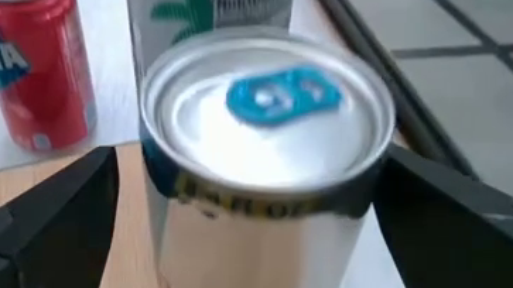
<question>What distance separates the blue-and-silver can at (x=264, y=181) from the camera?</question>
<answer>3.1 inches</answer>
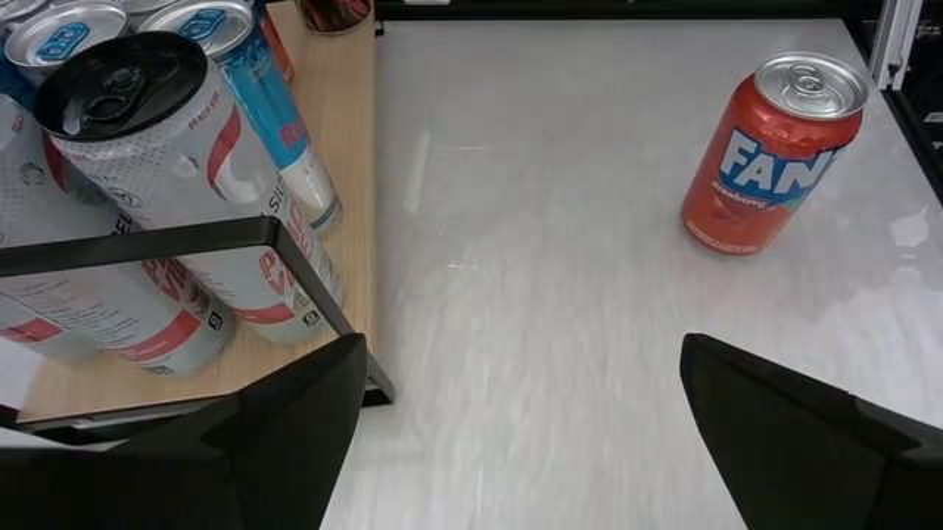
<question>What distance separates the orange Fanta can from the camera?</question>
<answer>10.1 inches</answer>
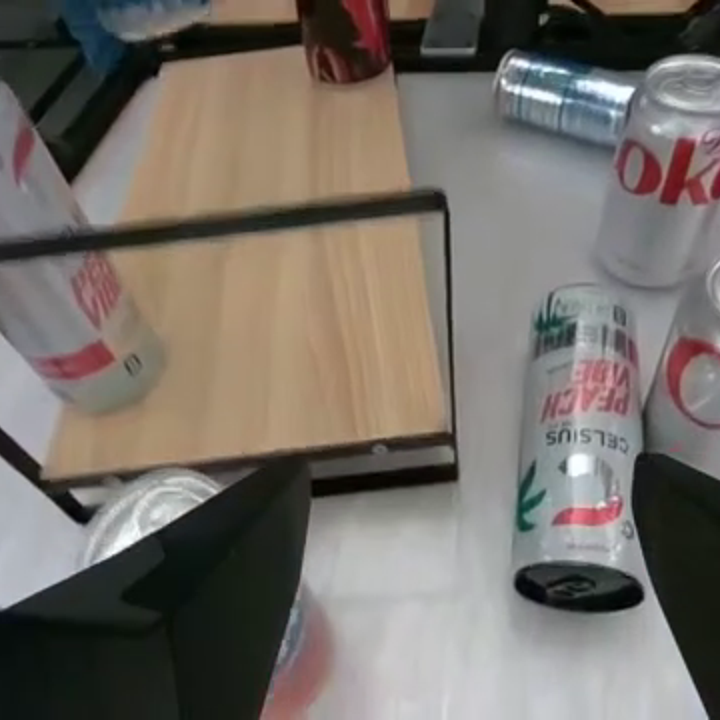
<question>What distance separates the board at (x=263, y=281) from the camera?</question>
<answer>14.7 inches</answer>
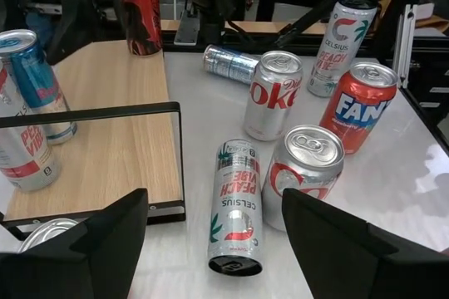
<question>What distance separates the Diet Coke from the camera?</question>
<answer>13.6 inches</answer>
